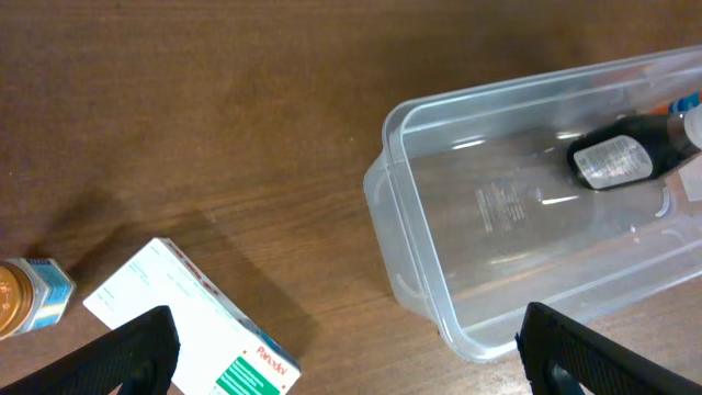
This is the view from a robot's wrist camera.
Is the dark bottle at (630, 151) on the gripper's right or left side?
right
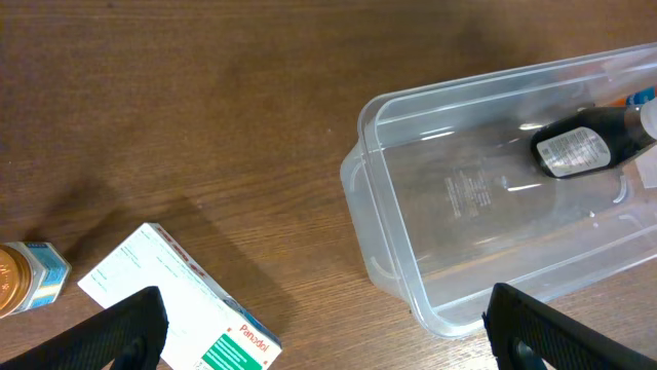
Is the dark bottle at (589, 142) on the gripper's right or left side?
right
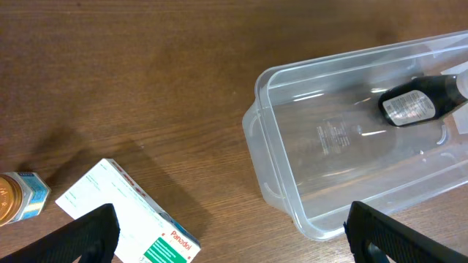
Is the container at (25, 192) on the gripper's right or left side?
left
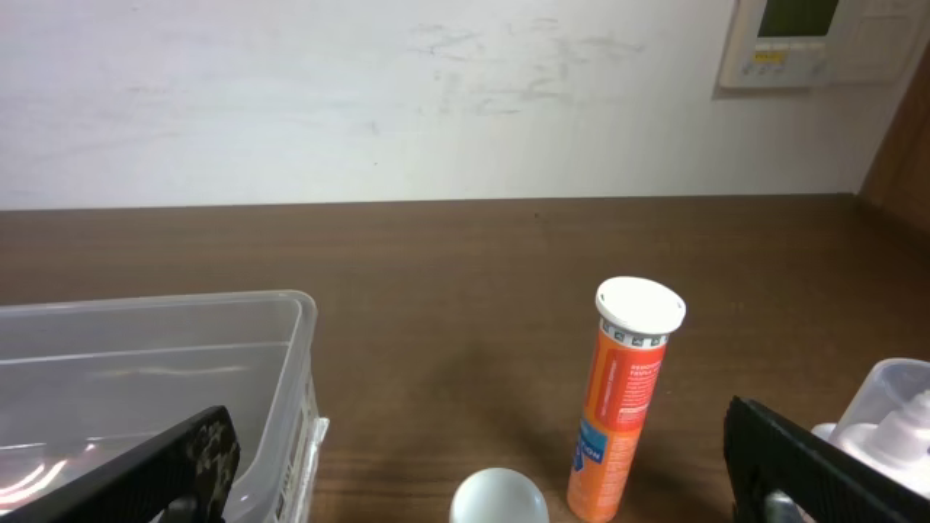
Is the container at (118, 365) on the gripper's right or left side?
left
